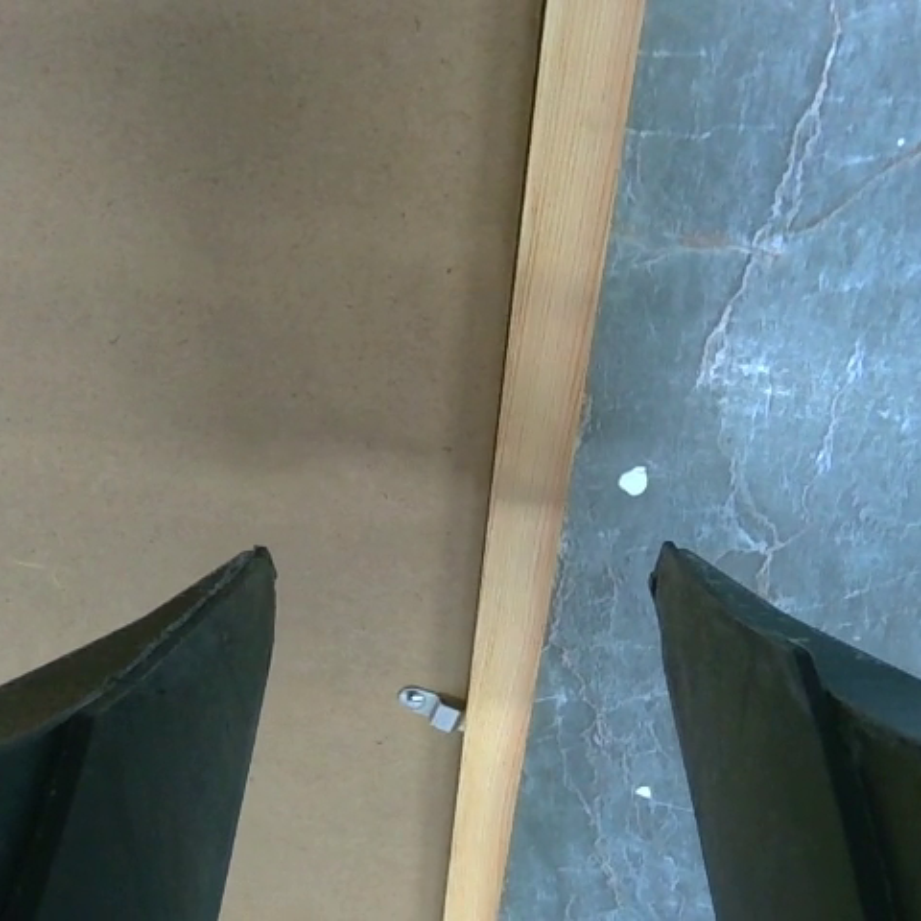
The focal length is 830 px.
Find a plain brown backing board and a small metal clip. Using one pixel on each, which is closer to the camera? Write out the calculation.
Plain brown backing board: pixel (83, 248), depth: about 16.9 cm
Small metal clip: pixel (421, 701), depth: about 21.8 cm
Compare the depths: 16.9 < 21.8
Answer: plain brown backing board
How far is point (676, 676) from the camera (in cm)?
13.6
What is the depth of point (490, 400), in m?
0.178
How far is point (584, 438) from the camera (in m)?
0.181
